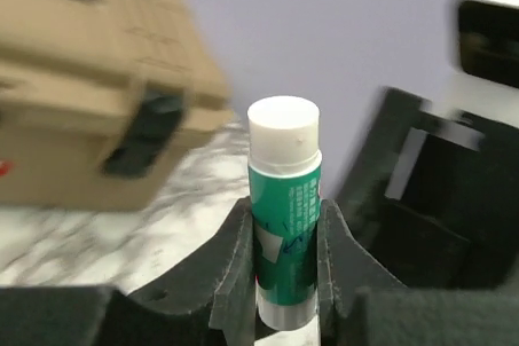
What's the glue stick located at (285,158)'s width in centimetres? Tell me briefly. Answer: About 1.7 centimetres, judging by the image.
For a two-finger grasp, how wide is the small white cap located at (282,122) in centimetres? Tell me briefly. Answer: Roughly 1.6 centimetres.
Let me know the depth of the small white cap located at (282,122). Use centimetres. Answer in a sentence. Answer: That's 10.6 centimetres.
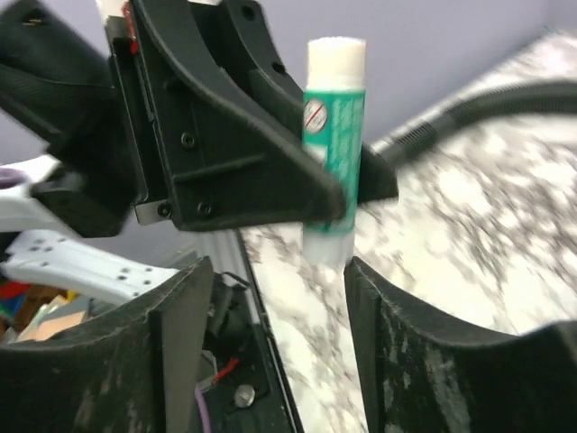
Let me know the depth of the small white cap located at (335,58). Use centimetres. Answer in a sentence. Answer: That's 10.5 centimetres.
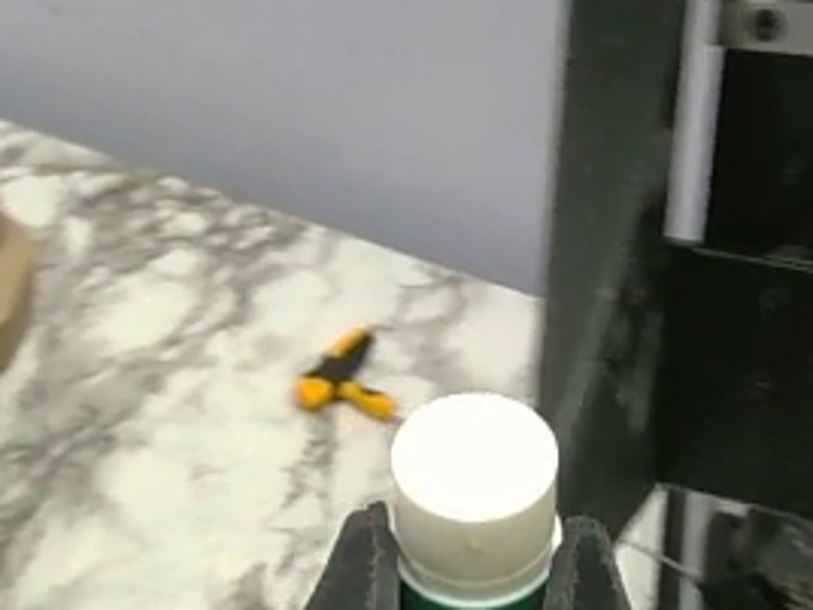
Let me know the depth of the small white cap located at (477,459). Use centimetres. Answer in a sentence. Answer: That's 12.5 centimetres.
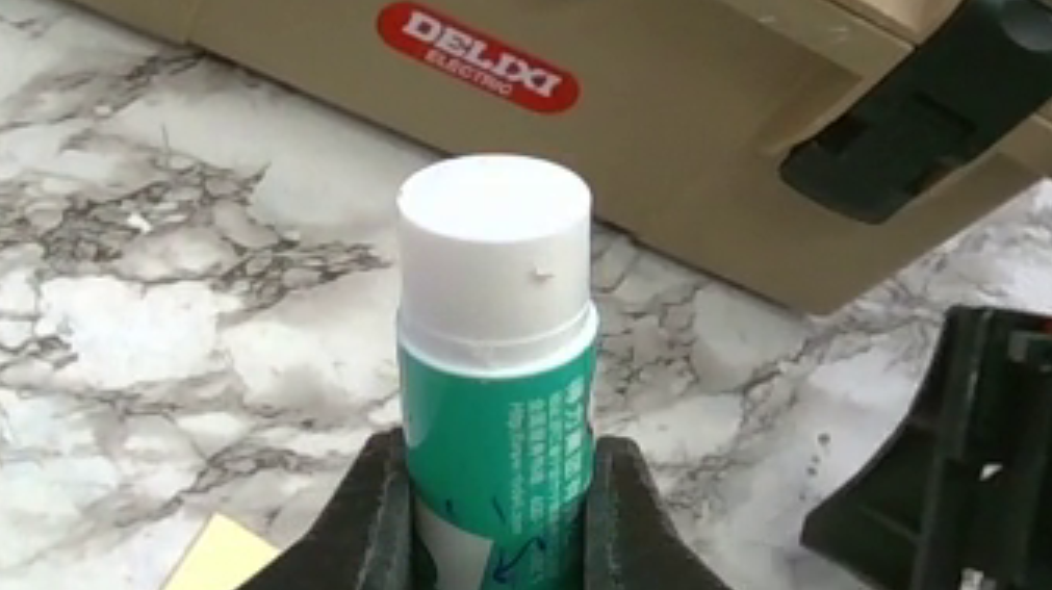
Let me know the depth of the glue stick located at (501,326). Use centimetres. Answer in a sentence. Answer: That's 10.7 centimetres.
